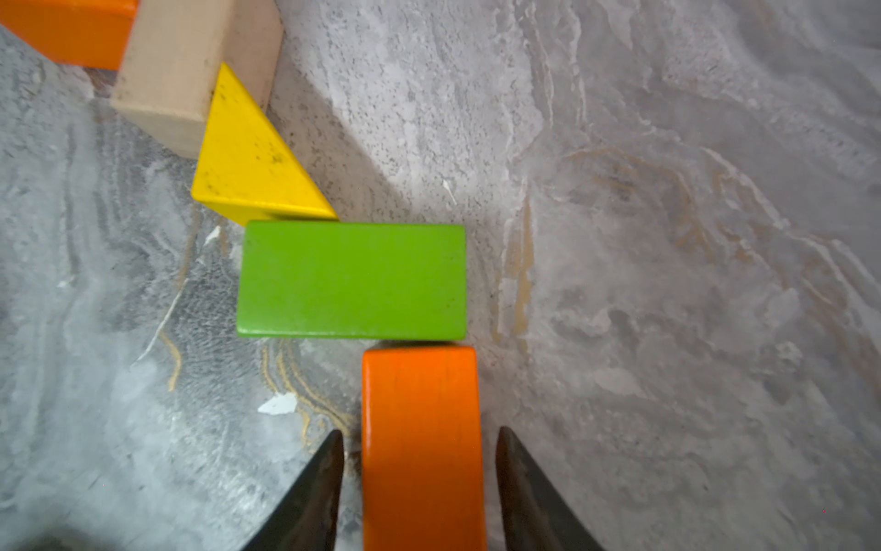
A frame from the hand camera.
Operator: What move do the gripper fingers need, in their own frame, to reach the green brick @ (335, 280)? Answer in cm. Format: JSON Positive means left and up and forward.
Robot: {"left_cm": 2.4, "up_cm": 4.9, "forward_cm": 1.0}
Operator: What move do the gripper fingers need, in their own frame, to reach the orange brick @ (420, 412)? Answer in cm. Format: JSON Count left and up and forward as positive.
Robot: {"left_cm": 0.1, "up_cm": 2.3, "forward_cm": -0.7}
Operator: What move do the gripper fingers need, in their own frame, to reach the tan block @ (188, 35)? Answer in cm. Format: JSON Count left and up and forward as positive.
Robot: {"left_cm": 7.2, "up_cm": 10.6, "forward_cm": 5.0}
